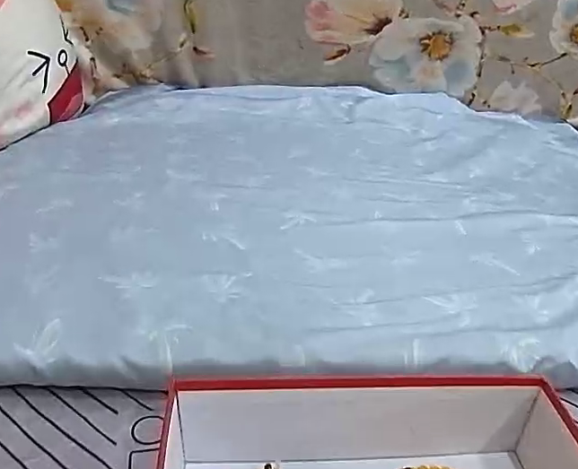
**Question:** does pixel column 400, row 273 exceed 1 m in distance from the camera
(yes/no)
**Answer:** No

